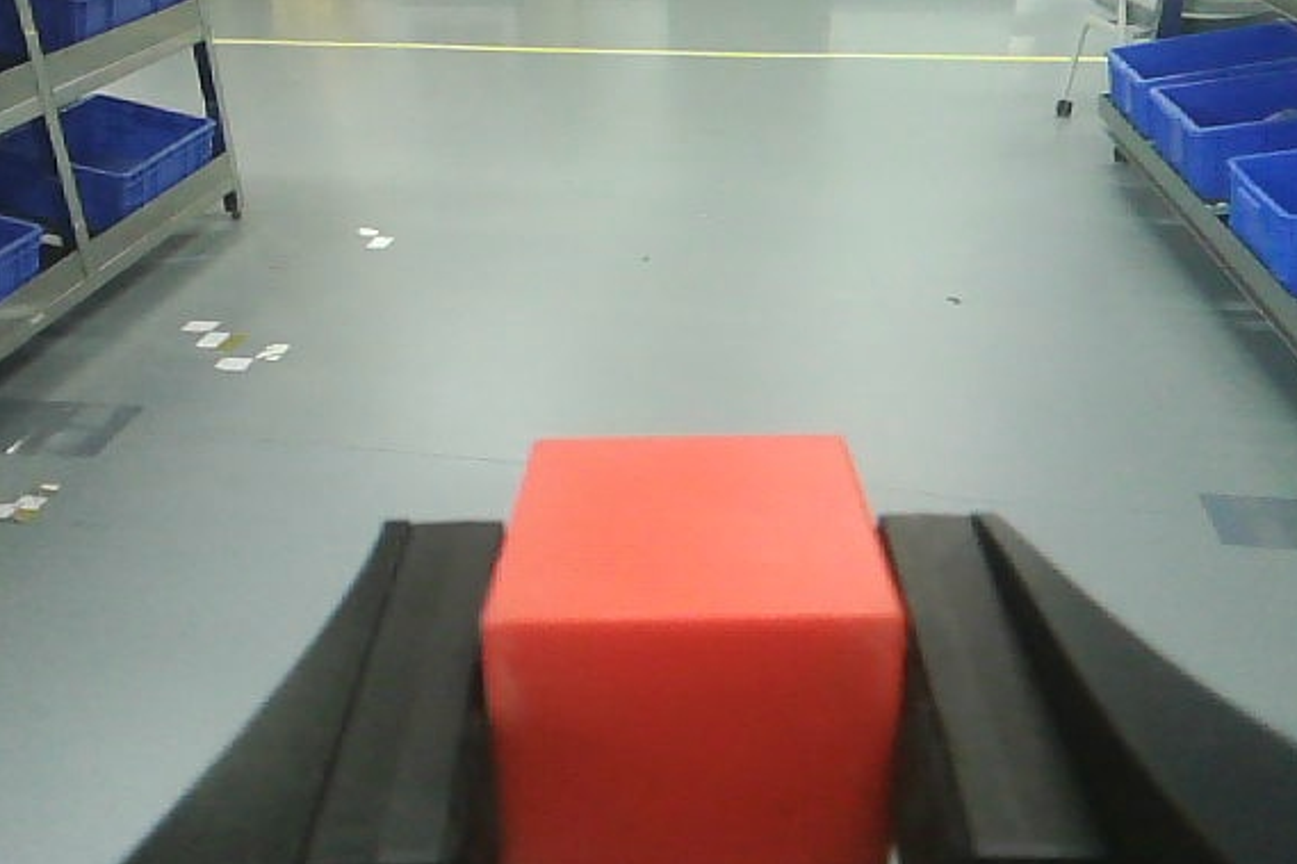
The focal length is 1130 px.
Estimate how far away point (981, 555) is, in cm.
10.3
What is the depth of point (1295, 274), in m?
1.93
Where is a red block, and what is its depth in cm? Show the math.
Location: (696, 628)
Endpoints: (484, 655), (903, 655)
Size in the image = 903 − 484 = 419 px
True size ≈ 3.4 cm
Depth = focal length × true size / size in the image = 1130 × 3.4 / 419 = 9.2 cm
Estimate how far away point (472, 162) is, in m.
3.27
